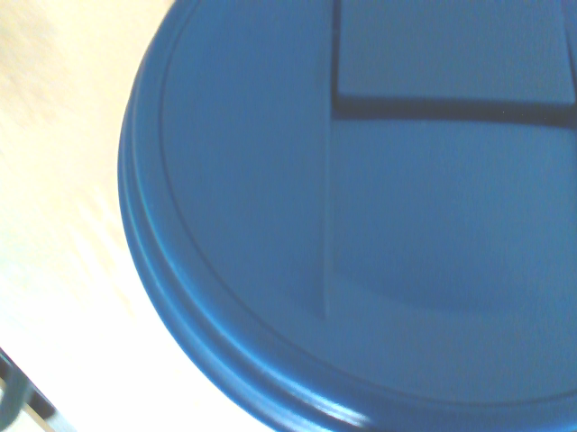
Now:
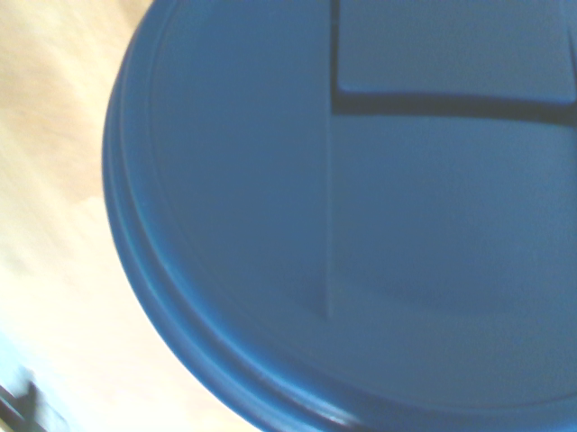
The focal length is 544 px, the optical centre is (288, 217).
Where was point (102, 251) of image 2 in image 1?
[92, 229]
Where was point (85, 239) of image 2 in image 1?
[72, 215]
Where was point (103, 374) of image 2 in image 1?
[91, 356]
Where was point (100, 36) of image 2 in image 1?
out of view
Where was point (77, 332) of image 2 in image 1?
[62, 312]
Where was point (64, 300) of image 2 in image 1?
[47, 278]
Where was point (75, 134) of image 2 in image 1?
[60, 91]
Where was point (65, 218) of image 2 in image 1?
[48, 189]
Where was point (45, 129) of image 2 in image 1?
[23, 82]
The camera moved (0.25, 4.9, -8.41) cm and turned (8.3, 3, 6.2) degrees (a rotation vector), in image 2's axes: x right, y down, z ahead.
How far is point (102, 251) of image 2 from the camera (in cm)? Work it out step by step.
In image 1: (92, 229)
Lens distortion: small
Corrected for the turn = (92, 229) rotated by (-8.3, -3, -6.2) degrees = (62, 333)
Parallax in y = 333 − 251 = 82 px
Pixels from centre = 333 − 217 = 116 px
Depth = (focal length × move down − pixels from centre × move ahead) / parallax = (544 × 4.9 − 116 × (-8.41)) / 82 = (2665.6 − (-975.56)) / 82 = 3641.16 / 82 = 44.4 cm
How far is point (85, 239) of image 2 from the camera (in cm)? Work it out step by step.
In image 1: (72, 215)
Lens distortion: small
Corrected for the turn = (72, 215) rotated by (-8.3, -3, -6.2) degrees = (41, 321)
Parallax in y = 321 − 239 = 82 px
Pixels from centre = 321 − 217 = 104 px
Depth = (focal length × move down − pixels from centre × move ahead) / parallax = (544 × 4.9 − 104 × (-8.41)) / 82 = (2665.6 − (-874.64)) / 82 = 3540.24 / 82 = 43.2 cm
